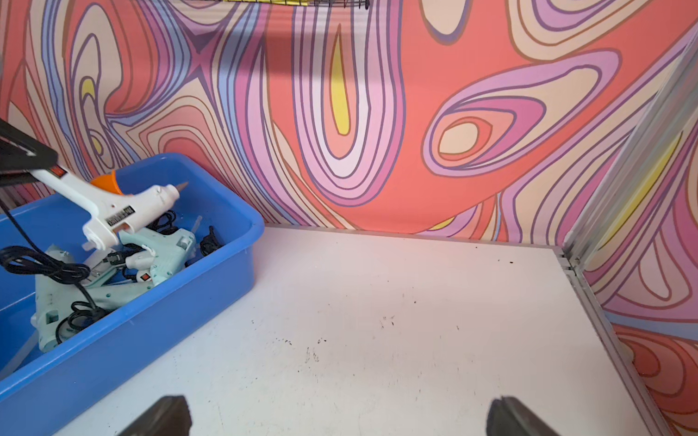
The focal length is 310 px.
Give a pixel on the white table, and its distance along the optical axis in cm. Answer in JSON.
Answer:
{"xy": [348, 321], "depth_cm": 47.3}

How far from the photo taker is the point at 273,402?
38.1 cm

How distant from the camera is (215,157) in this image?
1.983 feet

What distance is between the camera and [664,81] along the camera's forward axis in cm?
44.8

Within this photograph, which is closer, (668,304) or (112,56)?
(668,304)

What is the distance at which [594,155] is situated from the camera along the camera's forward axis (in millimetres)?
520

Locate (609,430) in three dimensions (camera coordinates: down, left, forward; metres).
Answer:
(0.240, -0.315, 0.365)

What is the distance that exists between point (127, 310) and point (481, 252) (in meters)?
0.558

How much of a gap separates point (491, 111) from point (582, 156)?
0.175 m

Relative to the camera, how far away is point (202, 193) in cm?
54.3

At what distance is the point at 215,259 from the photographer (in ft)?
1.292

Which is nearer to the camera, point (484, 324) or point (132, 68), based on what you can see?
point (484, 324)

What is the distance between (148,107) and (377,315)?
52.4 cm

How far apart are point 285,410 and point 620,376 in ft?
1.482

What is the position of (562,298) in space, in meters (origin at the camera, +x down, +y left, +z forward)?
(0.125, -0.351, 0.510)

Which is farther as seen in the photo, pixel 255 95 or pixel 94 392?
pixel 255 95

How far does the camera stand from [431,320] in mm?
476

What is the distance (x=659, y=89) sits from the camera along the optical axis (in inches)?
17.81
